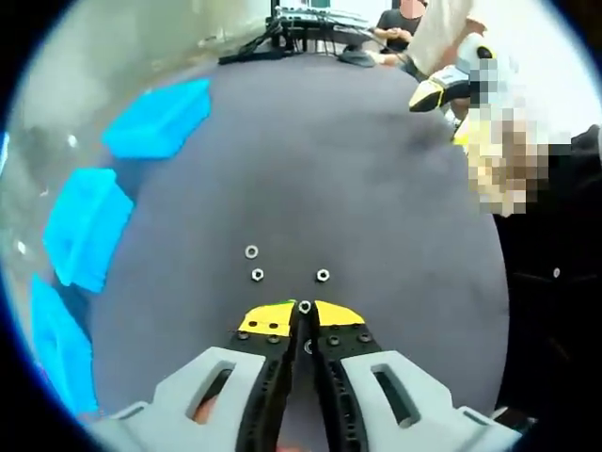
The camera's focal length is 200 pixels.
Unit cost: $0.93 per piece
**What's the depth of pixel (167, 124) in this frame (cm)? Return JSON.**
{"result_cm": 16.7}

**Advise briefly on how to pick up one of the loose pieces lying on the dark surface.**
Pinch it gently by its outer sides.

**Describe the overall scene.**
A gripper with yellow fingertips reaches over a dark tabletop where a few small metal nuts lie. Three bright blue bins are lined up along the left side. People are partly visible towards the top and right, along with some equipment in the background.

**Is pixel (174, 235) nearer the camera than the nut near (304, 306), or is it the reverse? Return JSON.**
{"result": "nut near (304, 306)"}

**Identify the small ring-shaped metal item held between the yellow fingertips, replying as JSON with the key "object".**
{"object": "nut"}

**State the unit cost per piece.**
$0.93

